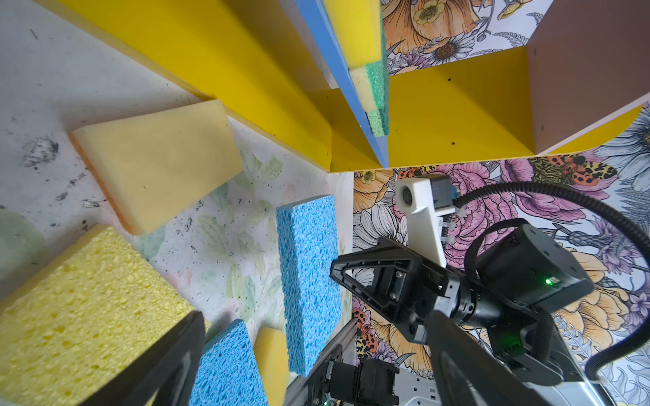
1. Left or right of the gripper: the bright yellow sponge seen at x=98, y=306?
left
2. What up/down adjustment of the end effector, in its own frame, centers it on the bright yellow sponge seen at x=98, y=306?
down by 0.028 m
